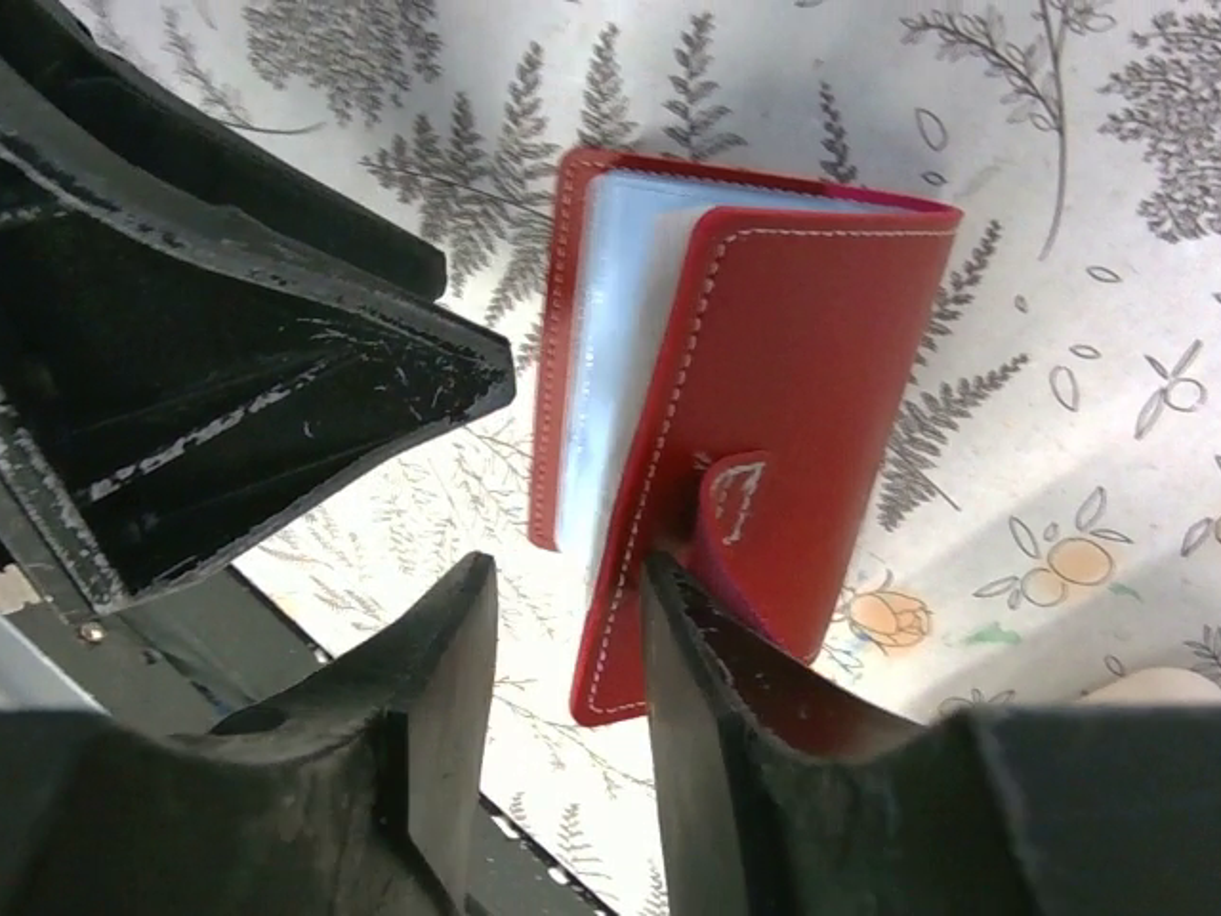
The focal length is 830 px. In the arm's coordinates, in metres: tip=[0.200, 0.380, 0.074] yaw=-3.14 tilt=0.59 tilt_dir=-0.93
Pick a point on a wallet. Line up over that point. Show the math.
Wallet: pixel (739, 281)
Spot straight below the gripper: (668, 439)
Error right in the picture ≈ 0.027 m
Error up in the picture ≈ 0.054 m
Picture right, in the arm's axes = (cos(yaw), sin(yaw)) = (cos(-3.14), sin(-3.14)) = (-1.000, -0.002)
Picture up, in the arm's axes = (-sin(yaw), cos(yaw)) = (0.002, -1.000)
Move = error right × picture right + error up × picture up = 0.027 × (-1.000, -0.002) + 0.054 × (0.002, -1.000) = (-0.027, -0.054) m
Goal = tip + move = (0.200, 0.380) + (-0.027, -0.054) = (0.173, 0.326) m
Length of the move = √((-0.027)² + (-0.054)²) = 0.060 m
Lined up already (within 0.02 m)? 0.060 ≥ 0.02, so no
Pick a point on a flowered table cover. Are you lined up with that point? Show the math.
Flowered table cover: pixel (1120, 520)
Spot straight below the gripper: (668, 439)
Error right in the picture ≈ 0.100 m
Error up in the picture ≈ -0.005 m
Picture right, in the arm's axes = (cos(yaw), sin(yaw)) = (cos(-3.14), sin(-3.14)) = (-1.000, -0.002)
Picture up, in the arm's axes = (-sin(yaw), cos(yaw)) = (0.002, -1.000)
Move = error right × picture right + error up × picture up = 0.100 × (-1.000, -0.002) + (-0.005) × (0.002, -1.000) = (-0.100, 0.005) m
Goal = tip + move = (0.200, 0.380) + (-0.100, 0.005) = (0.100, 0.385) m
Length of the move = √((-0.100)² + 0.005²) = 0.100 m
Lined up (within 0.02 m)? 0.100 ≥ 0.02, so no
